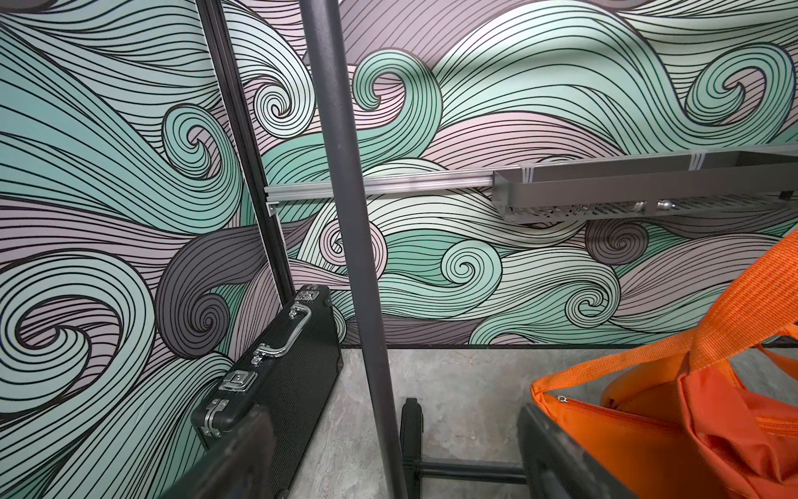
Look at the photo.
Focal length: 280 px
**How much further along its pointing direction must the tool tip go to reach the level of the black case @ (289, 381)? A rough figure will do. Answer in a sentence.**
Ignoring sideways offset, the black case @ (289, 381) is ahead of the fingertips along the tool axis by 24 cm.

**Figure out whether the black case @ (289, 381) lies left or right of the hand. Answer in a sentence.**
With respect to the fingers, the black case @ (289, 381) is located on the left.

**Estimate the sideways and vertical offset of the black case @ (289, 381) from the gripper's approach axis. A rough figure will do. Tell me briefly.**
Move 16 cm left and 27 cm down.

